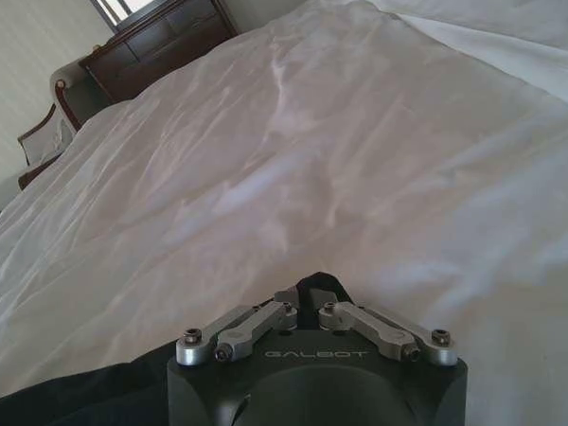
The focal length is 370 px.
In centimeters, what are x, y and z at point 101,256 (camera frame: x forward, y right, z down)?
(46.1, -22.7, 5.4)

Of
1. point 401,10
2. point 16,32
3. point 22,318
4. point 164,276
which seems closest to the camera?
point 164,276

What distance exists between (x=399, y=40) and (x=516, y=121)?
31.0cm

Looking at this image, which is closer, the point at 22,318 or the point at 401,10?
the point at 22,318

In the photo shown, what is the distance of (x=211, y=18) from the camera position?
270.5 centimetres

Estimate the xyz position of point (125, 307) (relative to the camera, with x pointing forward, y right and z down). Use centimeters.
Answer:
(36.5, -15.6, 9.3)

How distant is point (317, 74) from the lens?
1.939ft

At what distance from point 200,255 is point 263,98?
1.220ft

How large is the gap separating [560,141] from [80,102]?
10.667ft

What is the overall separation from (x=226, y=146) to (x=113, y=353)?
33.4 cm

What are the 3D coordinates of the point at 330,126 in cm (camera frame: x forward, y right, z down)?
(42.3, 5.3, -9.9)

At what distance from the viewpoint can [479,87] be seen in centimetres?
33.9

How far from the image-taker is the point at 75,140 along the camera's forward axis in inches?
52.76

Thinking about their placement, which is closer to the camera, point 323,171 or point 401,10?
point 323,171

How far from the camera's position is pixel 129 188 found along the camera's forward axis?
0.631 metres

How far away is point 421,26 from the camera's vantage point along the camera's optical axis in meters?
0.521

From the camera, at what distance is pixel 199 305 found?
32.0 centimetres

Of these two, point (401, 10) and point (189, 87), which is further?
point (189, 87)

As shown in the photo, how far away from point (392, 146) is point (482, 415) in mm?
232

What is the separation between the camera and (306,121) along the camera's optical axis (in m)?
0.490

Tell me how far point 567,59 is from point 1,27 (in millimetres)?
4002

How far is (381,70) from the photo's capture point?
1.588 feet

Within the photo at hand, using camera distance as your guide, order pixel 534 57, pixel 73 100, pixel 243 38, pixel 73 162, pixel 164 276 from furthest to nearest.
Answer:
pixel 73 100 → pixel 243 38 → pixel 73 162 → pixel 164 276 → pixel 534 57
